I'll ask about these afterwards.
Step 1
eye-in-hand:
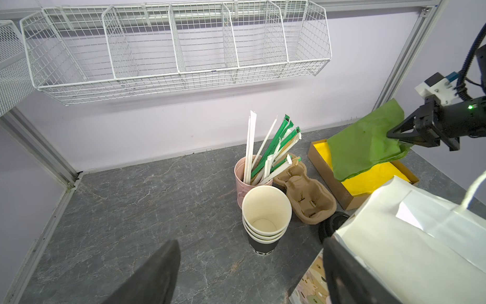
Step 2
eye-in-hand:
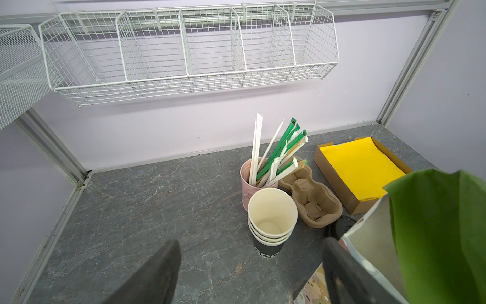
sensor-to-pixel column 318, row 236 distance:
0.420 m
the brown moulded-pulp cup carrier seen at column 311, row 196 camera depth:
0.466 m
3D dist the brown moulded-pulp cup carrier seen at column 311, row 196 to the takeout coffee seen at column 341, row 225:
0.096 m
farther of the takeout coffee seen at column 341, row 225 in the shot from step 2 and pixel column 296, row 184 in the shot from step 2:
pixel column 296, row 184 in the shot from step 2
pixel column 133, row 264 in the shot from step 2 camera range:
0.397 m
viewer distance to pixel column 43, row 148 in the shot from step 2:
0.501 m
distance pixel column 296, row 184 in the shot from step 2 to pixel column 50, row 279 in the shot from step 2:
0.574 m
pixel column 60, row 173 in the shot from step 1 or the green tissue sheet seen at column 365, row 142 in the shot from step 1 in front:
the green tissue sheet seen at column 365, row 142 in the shot from step 1
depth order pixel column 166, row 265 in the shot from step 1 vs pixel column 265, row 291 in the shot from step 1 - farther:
pixel column 265, row 291 in the shot from step 1
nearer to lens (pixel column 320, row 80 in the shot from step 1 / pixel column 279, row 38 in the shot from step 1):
pixel column 279, row 38 in the shot from step 1
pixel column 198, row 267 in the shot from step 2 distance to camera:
0.387 m
